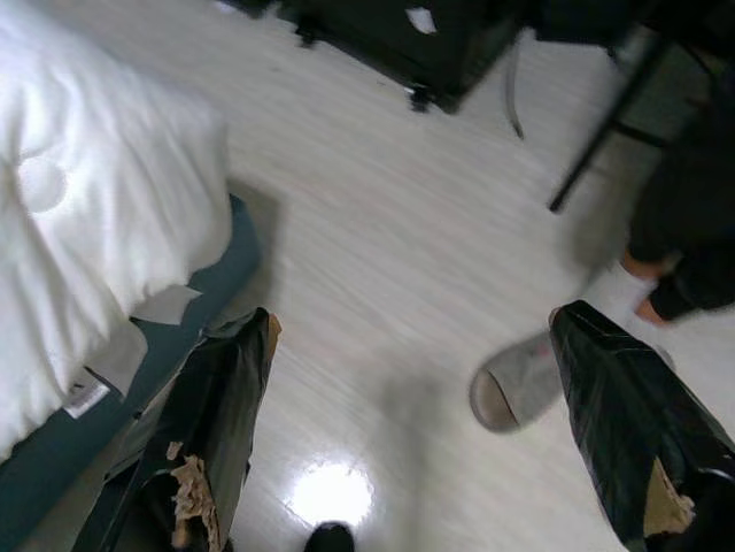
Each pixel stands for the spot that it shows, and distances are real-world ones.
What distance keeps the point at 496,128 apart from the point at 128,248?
75.0cm

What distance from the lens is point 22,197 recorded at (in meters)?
0.338

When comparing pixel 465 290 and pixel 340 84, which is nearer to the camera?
pixel 465 290

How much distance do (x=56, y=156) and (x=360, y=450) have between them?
1.720ft

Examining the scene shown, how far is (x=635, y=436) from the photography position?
0.071m

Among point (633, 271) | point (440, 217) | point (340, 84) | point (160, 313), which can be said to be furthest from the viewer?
point (340, 84)

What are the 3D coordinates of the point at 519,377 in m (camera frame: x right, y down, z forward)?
(0.222, 0.158, 0.685)

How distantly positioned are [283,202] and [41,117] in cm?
51.3

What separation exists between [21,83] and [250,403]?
0.403 m

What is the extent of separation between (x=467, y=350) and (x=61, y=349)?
549 millimetres

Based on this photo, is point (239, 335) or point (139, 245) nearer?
point (239, 335)

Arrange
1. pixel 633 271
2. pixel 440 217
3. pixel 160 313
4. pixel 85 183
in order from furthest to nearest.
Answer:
pixel 440 217 > pixel 633 271 > pixel 160 313 > pixel 85 183

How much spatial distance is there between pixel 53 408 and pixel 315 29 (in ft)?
2.917

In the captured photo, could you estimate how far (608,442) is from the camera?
7.9cm

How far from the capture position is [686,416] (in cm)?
6.6

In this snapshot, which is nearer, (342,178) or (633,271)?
(633,271)

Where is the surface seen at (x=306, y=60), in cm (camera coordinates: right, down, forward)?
(-13.7, -45.7, 101.5)

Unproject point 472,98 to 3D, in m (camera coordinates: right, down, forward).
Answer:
(0.213, -0.352, 0.956)

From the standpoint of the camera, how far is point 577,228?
0.830 meters

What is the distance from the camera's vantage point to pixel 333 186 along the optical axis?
868 millimetres

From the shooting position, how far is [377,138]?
2.998 feet

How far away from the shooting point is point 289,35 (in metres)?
1.059

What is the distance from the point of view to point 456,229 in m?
0.831
